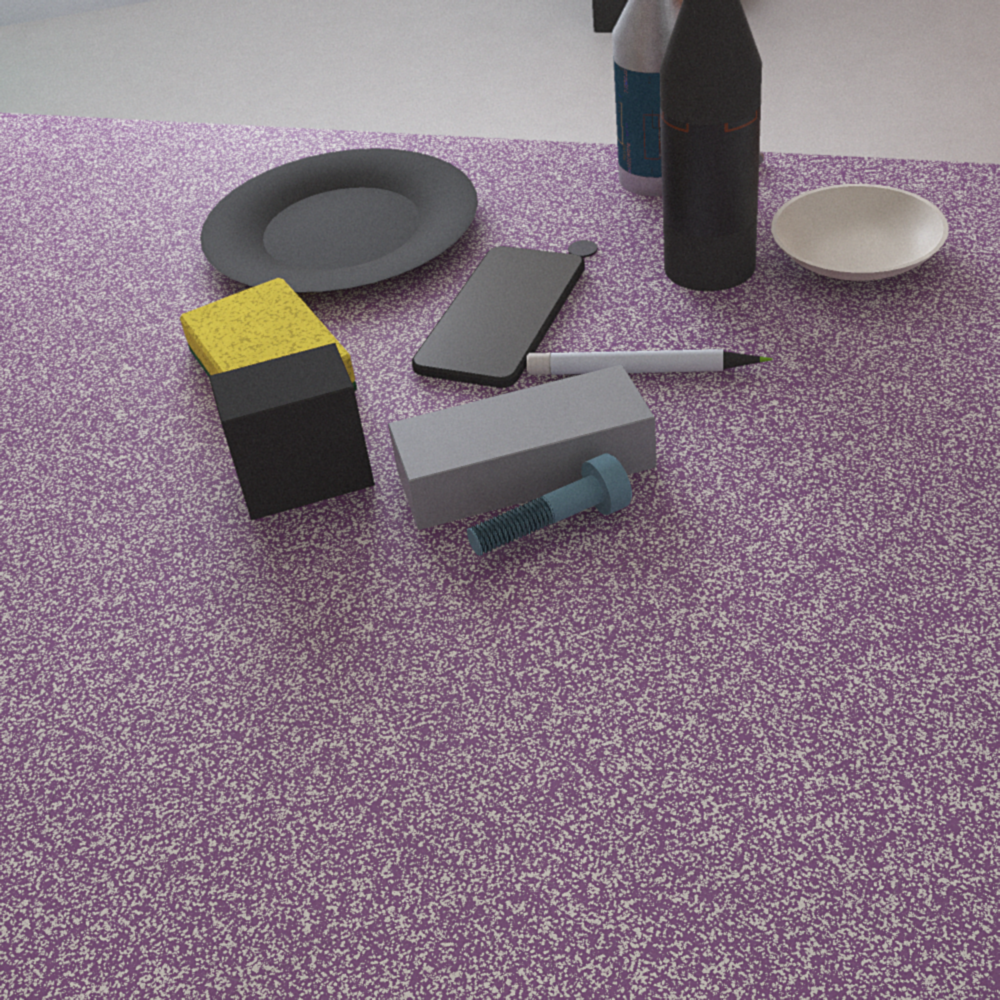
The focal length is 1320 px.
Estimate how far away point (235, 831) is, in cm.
57.6
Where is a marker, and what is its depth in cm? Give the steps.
Position in the image: (639, 361)
Endpoints: (527, 364), (772, 359)
Size in pixels = sqrt((772 - 527)^2 + (364 - 359)^2) = 245 px
Actual size ≈ 14.5 cm
Distance from the camera = focal length * actual size / size in pixels = 1320 * 14.5 / 245 = 78.1 cm
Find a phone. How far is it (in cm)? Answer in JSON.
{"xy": [499, 317], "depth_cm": 83.8}
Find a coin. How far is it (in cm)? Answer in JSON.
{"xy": [583, 248], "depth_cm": 90.1}
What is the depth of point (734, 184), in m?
0.80
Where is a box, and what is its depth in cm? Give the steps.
Position in the image: (293, 430)
Endpoints: (274, 359), (315, 502)
Size in pixels = sqrt((315 - 274)^2 + (502 - 359)^2) = 149 px
Actual size ≈ 8.2 cm
Distance from the camera = focal length * actual size / size in pixels = 1320 * 8.2 / 149 = 72.6 cm
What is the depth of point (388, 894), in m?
0.55
